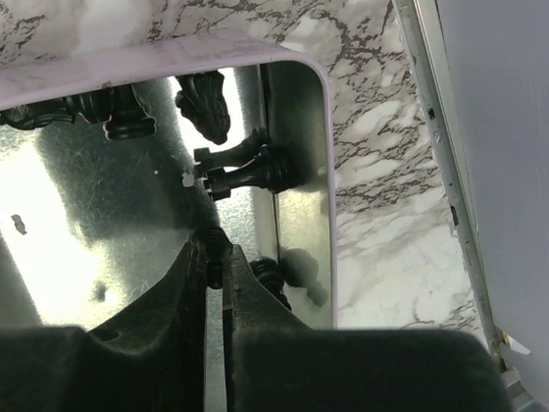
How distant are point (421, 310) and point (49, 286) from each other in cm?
18.6

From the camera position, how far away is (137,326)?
76 millimetres

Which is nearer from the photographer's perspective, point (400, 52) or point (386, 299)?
point (400, 52)

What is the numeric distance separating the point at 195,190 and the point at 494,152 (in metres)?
0.169

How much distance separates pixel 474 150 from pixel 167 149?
0.186 m

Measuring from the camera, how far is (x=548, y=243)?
9.62 inches

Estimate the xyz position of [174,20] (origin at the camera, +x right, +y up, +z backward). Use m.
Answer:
(-0.031, 0.057, -0.127)

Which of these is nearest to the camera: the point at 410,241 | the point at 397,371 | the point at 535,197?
the point at 397,371

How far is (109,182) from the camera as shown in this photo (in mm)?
141

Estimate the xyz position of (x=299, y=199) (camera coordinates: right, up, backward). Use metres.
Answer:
(0.008, 0.002, -0.144)

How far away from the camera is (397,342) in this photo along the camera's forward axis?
3.5 cm

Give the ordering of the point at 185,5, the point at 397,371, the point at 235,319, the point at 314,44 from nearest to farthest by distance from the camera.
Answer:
the point at 397,371 → the point at 235,319 → the point at 185,5 → the point at 314,44

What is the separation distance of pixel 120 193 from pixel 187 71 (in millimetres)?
72

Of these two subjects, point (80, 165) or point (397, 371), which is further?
point (80, 165)

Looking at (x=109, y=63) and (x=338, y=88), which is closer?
(x=109, y=63)

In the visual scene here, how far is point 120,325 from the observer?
0.252 ft

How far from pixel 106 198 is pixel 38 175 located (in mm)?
23

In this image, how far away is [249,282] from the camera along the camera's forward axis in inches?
4.15

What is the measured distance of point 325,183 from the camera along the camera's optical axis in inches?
4.50

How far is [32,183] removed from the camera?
0.131 metres

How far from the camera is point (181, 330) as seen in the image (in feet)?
0.256

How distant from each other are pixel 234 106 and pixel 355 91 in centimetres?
4.8

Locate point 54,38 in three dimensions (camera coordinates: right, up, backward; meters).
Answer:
(-0.064, 0.049, -0.117)
